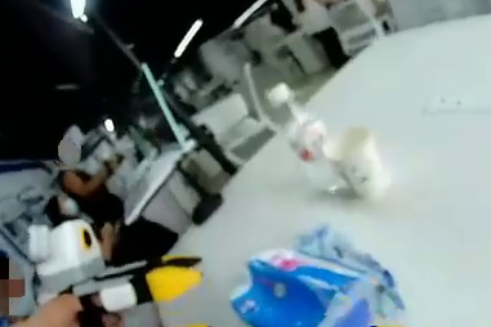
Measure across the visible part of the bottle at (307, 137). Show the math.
Actual span ≈ 5.4 cm
Edge pixels: (290, 146), (325, 129)
Span in pixels = sqrt((325 - 290)^2 + (146 - 129)^2) = 39 px
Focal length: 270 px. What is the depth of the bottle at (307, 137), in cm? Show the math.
Depth = focal length * actual span / span in pixels = 270 * 5.4 / 39 = 37.4 cm
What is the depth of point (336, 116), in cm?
60.7
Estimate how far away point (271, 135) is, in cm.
164.5
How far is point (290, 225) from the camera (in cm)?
42.0
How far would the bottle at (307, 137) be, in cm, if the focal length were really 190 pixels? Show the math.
Depth = focal length * actual span / span in pixels = 190 * 5.4 / 39 = 26.3 cm
